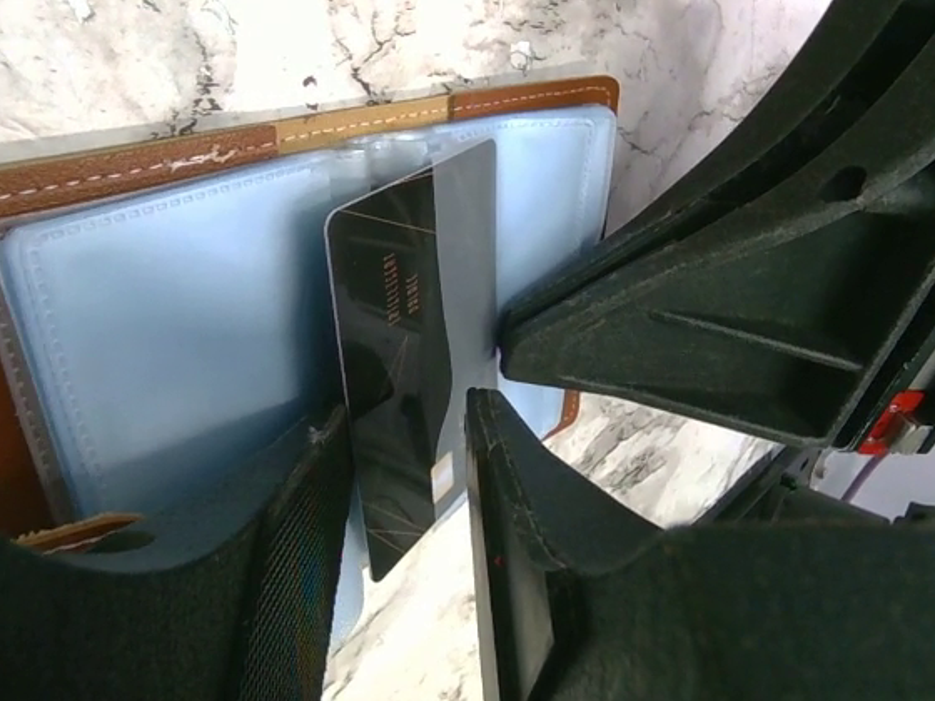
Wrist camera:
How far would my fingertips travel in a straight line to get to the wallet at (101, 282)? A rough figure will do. 3 inches
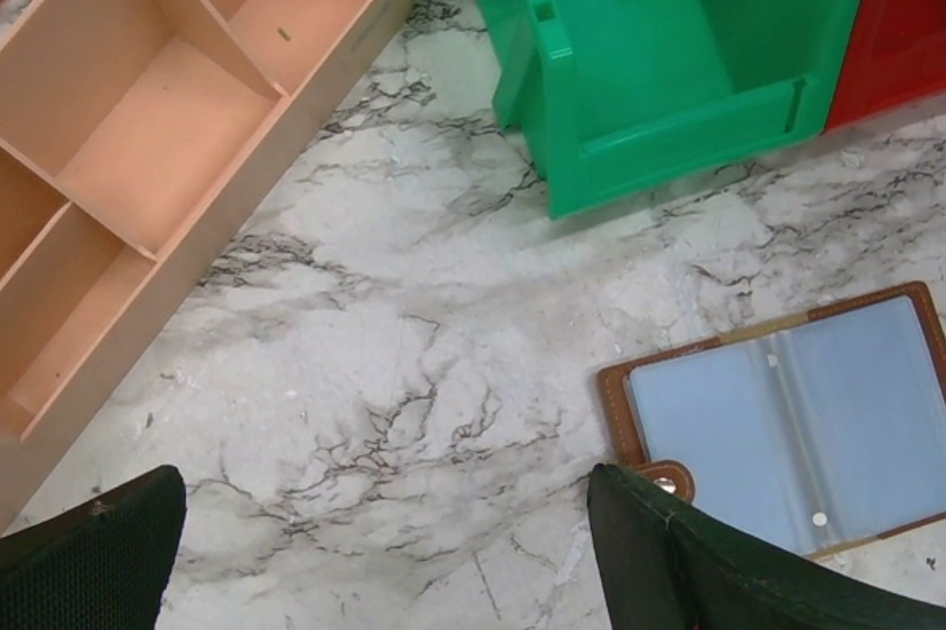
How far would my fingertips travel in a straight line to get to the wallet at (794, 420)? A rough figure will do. 9 inches
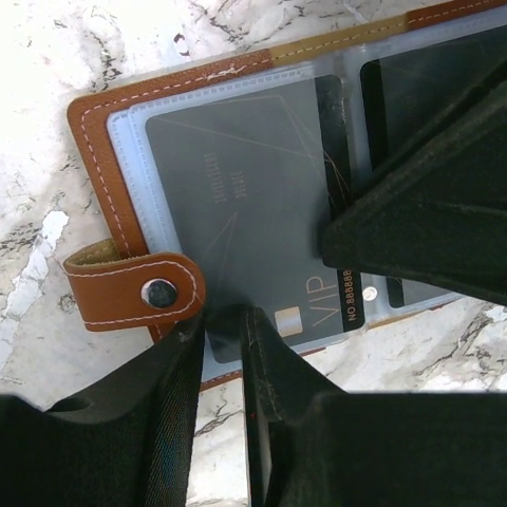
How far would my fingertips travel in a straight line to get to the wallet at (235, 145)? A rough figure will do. 2 inches
